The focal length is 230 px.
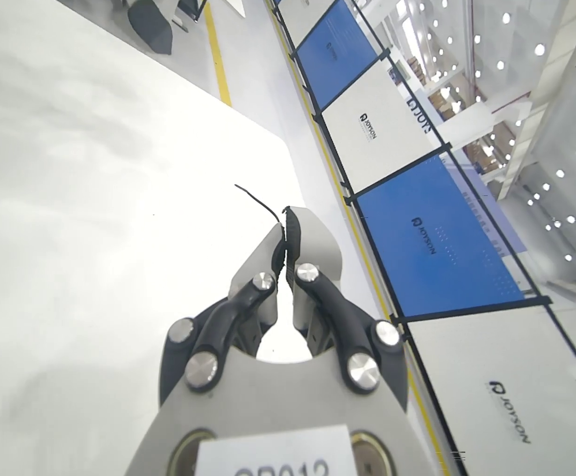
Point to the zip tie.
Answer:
[259,202]

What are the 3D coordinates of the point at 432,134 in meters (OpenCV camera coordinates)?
(1.382, -0.987, 1.938)

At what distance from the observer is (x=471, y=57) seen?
13.113 ft

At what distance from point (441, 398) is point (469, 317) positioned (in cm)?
69.8

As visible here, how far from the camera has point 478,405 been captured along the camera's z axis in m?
1.610

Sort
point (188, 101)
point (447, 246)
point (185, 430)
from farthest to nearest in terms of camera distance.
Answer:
point (447, 246)
point (188, 101)
point (185, 430)

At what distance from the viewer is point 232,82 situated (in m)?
1.703

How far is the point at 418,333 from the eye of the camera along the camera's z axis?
192.5 centimetres

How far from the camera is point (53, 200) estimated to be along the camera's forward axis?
0.219m

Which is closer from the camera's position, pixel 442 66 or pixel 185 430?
pixel 185 430

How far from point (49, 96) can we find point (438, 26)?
6657 millimetres

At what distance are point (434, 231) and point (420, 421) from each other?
60.58 inches

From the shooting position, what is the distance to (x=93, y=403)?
0.194 m

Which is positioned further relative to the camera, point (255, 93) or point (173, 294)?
point (255, 93)

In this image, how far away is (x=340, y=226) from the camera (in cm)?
211.1

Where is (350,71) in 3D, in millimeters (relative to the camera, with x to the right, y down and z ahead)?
(776, -2033, 2453)

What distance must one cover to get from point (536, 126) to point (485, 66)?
157.5 centimetres

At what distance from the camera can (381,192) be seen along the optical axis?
224.6 centimetres
